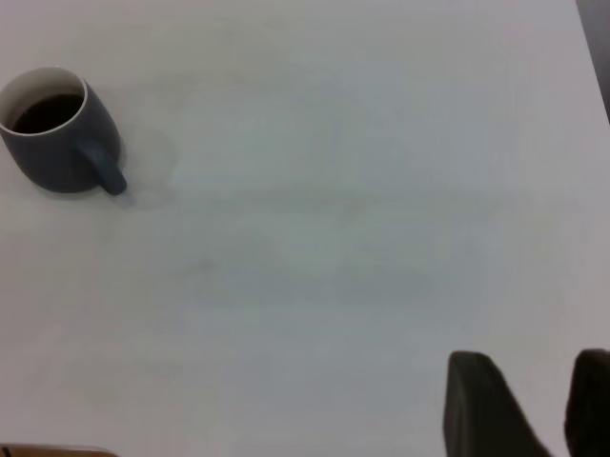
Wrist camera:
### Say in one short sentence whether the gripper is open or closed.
The gripper is open.

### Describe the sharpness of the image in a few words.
Slightly soft and blurry.

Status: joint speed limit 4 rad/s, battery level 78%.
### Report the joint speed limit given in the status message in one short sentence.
The joint speed limit is 4 rad/s.

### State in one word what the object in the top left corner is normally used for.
Drinking

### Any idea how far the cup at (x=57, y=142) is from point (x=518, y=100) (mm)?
The distance is about 457 millimetres.

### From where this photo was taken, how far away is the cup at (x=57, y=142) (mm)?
493 millimetres.

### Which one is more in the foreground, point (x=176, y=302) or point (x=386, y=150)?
Point (x=176, y=302) is the nearer one.

